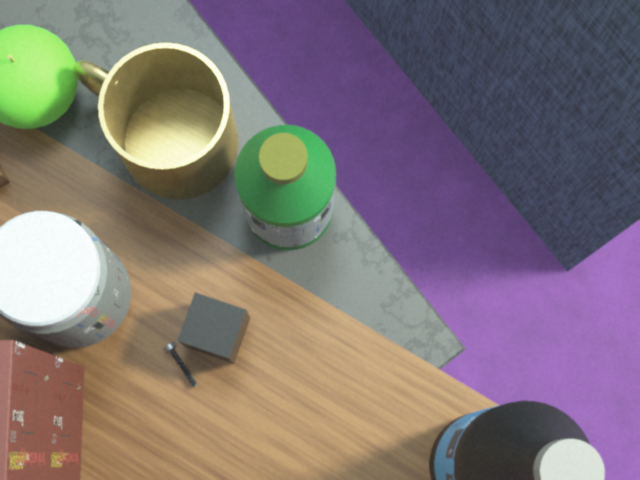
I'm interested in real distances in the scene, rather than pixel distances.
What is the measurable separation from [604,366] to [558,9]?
704 millimetres

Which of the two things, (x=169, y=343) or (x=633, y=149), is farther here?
(x=633, y=149)

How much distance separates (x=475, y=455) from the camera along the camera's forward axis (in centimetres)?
64.2

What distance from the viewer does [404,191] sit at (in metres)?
1.746

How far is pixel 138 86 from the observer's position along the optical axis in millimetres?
847

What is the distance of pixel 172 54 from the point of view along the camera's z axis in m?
0.807

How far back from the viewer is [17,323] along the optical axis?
2.443 feet

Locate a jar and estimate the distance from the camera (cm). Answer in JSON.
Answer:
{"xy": [60, 280], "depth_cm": 73.2}

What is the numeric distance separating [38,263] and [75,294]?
31 mm

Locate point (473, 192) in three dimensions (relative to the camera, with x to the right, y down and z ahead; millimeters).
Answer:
(230, -71, 1746)

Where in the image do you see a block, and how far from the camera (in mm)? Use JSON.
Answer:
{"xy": [214, 328], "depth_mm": 804}

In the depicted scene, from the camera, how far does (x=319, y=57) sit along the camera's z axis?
1784 mm

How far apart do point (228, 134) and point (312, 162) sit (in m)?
0.088

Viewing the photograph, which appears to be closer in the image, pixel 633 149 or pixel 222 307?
pixel 222 307

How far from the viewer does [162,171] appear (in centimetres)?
78.6

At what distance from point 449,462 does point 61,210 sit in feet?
1.157

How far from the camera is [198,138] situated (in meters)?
0.877

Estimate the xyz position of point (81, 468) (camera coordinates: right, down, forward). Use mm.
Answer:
(-171, 164, 836)

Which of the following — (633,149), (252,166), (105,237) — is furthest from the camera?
(633,149)
